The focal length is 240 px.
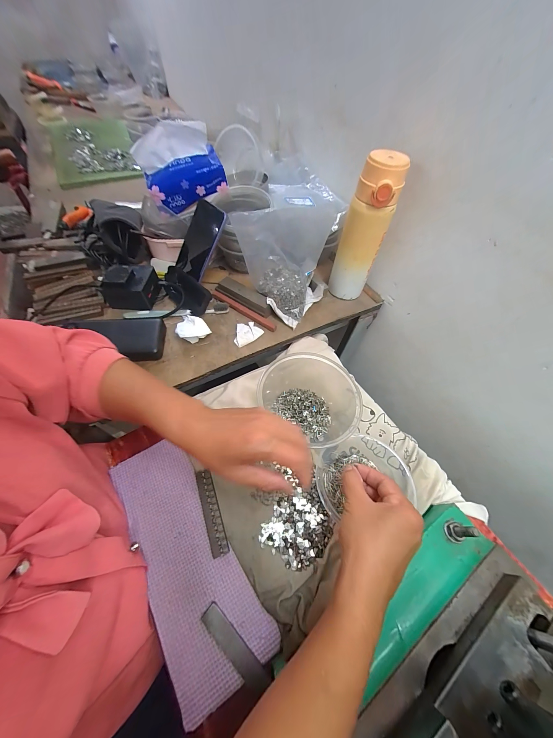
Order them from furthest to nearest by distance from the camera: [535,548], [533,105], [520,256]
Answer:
[535,548], [520,256], [533,105]

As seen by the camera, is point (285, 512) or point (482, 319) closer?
point (285, 512)

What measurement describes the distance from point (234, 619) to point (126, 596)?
116 mm

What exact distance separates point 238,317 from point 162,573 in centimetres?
38.1

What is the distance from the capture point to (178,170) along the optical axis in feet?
1.461

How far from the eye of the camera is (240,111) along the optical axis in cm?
73.0

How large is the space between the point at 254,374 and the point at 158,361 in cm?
16.0

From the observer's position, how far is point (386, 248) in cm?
46.7

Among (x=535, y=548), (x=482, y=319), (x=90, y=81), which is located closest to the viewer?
(x=482, y=319)

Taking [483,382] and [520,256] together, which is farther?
[483,382]

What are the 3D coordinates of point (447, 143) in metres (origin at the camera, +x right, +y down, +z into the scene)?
(0.217, -0.286, 0.310)

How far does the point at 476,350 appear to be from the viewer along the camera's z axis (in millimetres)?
383

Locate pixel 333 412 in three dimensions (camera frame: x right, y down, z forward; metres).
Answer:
(0.094, 0.072, 0.403)

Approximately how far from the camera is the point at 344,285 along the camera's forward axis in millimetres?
476

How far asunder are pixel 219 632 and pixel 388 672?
0.163 meters

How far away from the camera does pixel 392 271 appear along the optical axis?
0.470 m

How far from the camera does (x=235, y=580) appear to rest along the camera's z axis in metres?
0.281

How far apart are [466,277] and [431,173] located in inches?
6.08

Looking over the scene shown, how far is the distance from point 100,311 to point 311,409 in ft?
1.363

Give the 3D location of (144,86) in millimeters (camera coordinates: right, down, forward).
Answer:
(-713, -1528, 1320)

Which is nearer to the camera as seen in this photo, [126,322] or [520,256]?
[520,256]

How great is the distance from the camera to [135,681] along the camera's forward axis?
267mm

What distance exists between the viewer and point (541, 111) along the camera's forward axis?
0.241 m
